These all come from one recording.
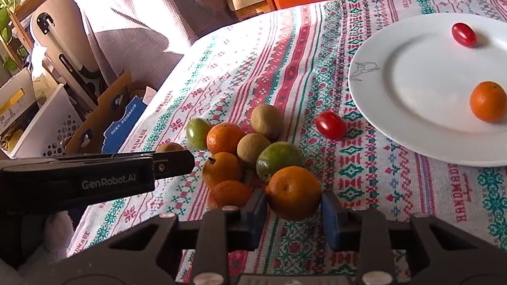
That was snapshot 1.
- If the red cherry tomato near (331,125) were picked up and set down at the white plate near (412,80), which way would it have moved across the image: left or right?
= right
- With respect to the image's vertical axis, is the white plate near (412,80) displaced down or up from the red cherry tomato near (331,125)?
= up
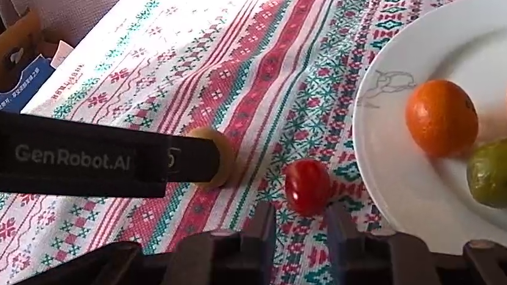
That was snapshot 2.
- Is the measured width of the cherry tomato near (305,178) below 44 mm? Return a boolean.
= true
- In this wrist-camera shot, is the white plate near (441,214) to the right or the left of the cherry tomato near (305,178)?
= right
